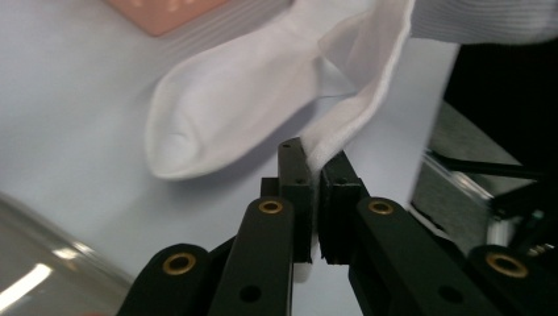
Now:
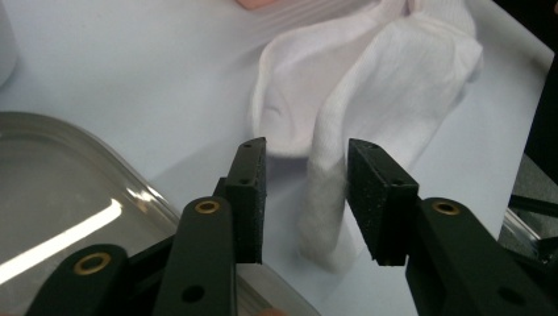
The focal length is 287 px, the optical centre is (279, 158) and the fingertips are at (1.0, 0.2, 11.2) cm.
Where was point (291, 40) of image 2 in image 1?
[195, 64]
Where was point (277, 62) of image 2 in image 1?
[182, 88]
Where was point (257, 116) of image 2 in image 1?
[150, 149]
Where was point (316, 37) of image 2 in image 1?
[223, 57]
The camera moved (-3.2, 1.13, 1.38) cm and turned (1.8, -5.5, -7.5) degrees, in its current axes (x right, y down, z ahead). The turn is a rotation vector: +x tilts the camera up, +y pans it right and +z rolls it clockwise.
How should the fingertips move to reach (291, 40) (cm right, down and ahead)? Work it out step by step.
Same point in image 1: (195, 64)
Lens distortion: small
Corrected for the turn = (195, 64) rotated by (-1.8, 5.5, 7.5) degrees = (237, 68)
Parallax in x = 237 - 291 = -54 px
Pixels from centre = 237 - 279 = -42 px
Depth = (focal length · move right - pixels from centre · move ahead) / parallax = (287 · (-3.2) - (-42) · 1.38) / (-54) = (-918.4 - (-57.96)) / (-54) = -860.44 / (-54) = 15.9 cm
Right of the camera = (x - centre x) · depth / focal length = (291 - 279) · 15.9 / 287 = 0.7 cm
Down from the camera = (y - centre y) · depth / focal length = (40 - 158) · 15.9 / 287 = -6.5 cm
From the fingertips = (right, down, depth) - fingertips = (0.7, -6.5, 15.9) - (1.0, 0.2, 11.2) = (-0.3, -6.7, 4.7) cm
Would the fingertips close on that exact spot? no
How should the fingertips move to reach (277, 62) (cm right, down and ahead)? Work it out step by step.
Same point in image 1: (182, 88)
Lens distortion: small
Corrected for the turn = (182, 88) rotated by (-1.8, 5.5, 7.5) degrees = (221, 89)
Parallax in x = 221 - 277 = -56 px
Pixels from centre = 221 - 279 = -58 px
Depth = (focal length · move right - pixels from centre · move ahead) / parallax = (287 · (-3.2) - (-58) · 1.38) / (-56) = (-918.4 - (-80.04)) / (-56) = -838.36 / (-56) = 15.0 cm
Right of the camera = (x - centre x) · depth / focal length = (277 - 279) · 15.0 / 287 = -0.1 cm
Down from the camera = (y - centre y) · depth / focal length = (62 - 158) · 15.0 / 287 = -5.0 cm
From the fingertips = (right, down, depth) - fingertips = (-0.1, -5.0, 15.0) - (1.0, 0.2, 11.2) = (-1.1, -5.2, 3.8) cm
Would the fingertips close on that exact spot? no
